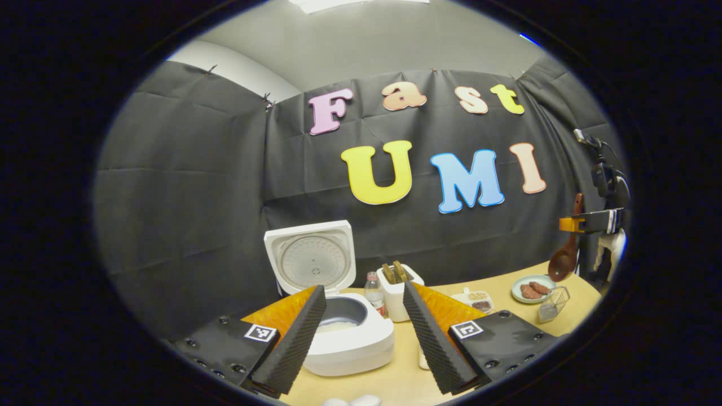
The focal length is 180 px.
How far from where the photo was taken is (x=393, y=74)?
85.3cm

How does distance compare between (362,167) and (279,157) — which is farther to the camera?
(279,157)

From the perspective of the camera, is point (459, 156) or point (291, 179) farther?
point (291, 179)

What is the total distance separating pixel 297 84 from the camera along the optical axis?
7.095 ft

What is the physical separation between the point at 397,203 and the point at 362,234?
0.827ft

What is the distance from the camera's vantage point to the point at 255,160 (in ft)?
3.15

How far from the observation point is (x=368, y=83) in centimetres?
89.7

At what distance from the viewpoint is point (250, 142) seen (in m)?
0.92

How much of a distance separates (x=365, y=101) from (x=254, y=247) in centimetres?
115.5

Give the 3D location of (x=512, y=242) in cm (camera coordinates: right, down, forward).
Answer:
(80.0, 22.1, 68.1)

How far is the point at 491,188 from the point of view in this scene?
0.71m

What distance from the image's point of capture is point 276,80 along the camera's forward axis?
5.785 feet

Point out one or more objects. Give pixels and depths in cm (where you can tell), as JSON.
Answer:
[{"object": "pale container", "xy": [422, 360]}, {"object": "small bottle", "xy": [374, 286], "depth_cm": 55.8}, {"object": "spoon", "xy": [564, 262]}, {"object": "rice cooker", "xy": [350, 338], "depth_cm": 29.1}, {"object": "wire chopstick holder", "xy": [554, 304]}, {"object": "toaster", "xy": [398, 285], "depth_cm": 55.0}]

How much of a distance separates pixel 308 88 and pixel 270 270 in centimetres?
299.3

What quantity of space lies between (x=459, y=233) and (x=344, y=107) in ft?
3.36

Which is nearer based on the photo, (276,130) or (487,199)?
(487,199)

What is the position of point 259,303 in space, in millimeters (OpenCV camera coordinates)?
(-583, 633, 768)

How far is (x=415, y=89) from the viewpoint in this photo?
81.5cm
